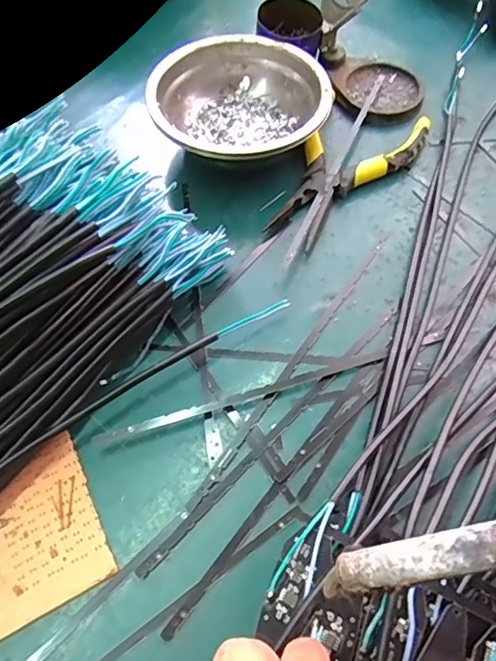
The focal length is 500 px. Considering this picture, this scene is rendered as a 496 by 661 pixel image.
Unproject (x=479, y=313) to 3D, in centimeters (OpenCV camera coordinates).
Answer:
(14.4, -1.1, 31.0)

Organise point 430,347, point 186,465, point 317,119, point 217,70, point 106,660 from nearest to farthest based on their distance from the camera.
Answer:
point 106,660, point 186,465, point 430,347, point 317,119, point 217,70

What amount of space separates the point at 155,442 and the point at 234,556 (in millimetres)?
73

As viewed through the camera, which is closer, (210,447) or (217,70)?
(210,447)

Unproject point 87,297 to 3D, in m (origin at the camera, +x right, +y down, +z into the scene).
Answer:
(-0.090, -0.018, 0.279)

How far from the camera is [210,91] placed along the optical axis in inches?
15.60

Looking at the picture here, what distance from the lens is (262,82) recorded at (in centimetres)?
38.0

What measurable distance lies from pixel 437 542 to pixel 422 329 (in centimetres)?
16.3

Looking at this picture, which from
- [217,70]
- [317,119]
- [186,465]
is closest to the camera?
[186,465]

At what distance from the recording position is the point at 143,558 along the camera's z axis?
24.3 cm

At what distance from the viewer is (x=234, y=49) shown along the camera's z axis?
384 millimetres

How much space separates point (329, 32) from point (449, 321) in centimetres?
25.4

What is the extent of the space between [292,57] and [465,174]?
15.5cm

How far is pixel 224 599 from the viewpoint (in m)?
0.23

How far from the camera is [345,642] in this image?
0.21 metres

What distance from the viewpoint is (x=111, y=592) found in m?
0.24

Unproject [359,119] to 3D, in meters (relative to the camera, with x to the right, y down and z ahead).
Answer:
(0.086, -0.162, 0.382)

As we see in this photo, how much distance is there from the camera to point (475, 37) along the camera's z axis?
41.8 centimetres

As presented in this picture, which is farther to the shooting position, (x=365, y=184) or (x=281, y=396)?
(x=365, y=184)

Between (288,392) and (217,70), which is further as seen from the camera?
(217,70)

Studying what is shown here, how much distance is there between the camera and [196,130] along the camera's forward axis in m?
0.38

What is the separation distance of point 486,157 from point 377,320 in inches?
6.76

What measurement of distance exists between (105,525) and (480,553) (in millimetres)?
177
